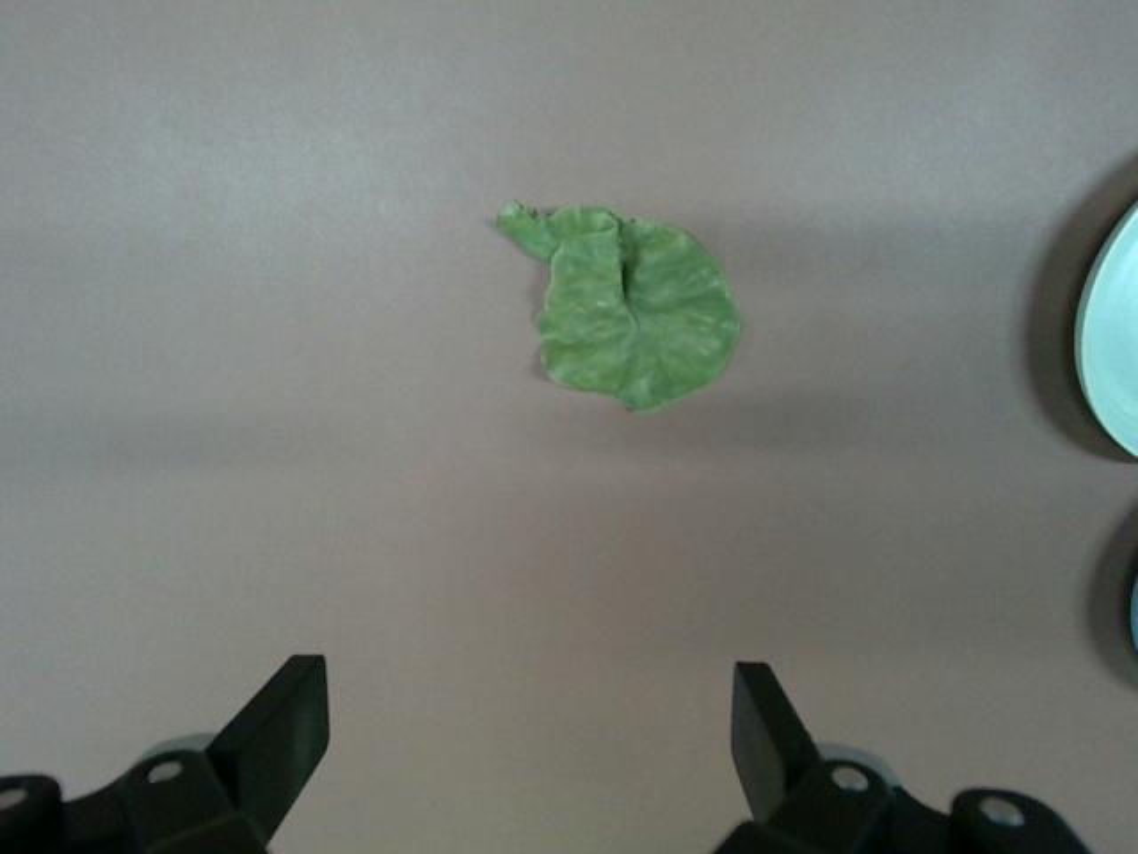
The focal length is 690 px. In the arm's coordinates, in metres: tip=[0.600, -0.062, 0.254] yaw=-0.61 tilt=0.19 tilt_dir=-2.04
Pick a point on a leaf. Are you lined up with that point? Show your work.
Leaf: pixel (637, 321)
Going straight down, the gripper lands at: (544, 419)
Offset right in the image ≈ 0.054 m
Offset up in the image ≈ 0.059 m
Image right, in the arm's axes = (cos(yaw), sin(yaw)) = (cos(-0.61), sin(-0.61)) = (0.820, -0.573)
Image up, in the arm's axes = (-sin(yaw), cos(yaw)) = (0.573, 0.820)
Move = offset right * image right + offset up * image up = 0.054 * (0.820, -0.573) + 0.059 * (0.573, 0.820) = (0.078, 0.017) m
New position = tip + move = (0.600, -0.062) + (0.078, 0.017) = (0.678, -0.045) m
Length of the move = sqrt(0.078^2 + 0.017^2) = 0.080 m
Lined up (within 0.02 m)? 0.080 >= 0.02, so no
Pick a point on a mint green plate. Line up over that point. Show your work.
Mint green plate: pixel (1108, 306)
Going straight down, the gripper lands at: (544, 419)
Offset right in the image ≈ 0.323 m
Offset up in the image ≈ 0.061 m
Image right, in the arm's axes = (cos(yaw), sin(yaw)) = (cos(-0.61), sin(-0.61)) = (0.820, -0.573)
Image up, in the arm's axes = (-sin(yaw), cos(yaw)) = (0.573, 0.820)
Move = offset right * image right + offset up * image up = 0.323 * (0.820, -0.573) + 0.061 * (0.573, 0.820) = (0.300, -0.135) m
New position = tip + move = (0.600, -0.062) + (0.300, -0.135) = (0.900, -0.197) m
Length of the move = sqrt(0.300^2 + (-0.135)^2) = 0.329 m
Lined up before moving (within 0.02 m)? 0.329 >= 0.02, so no
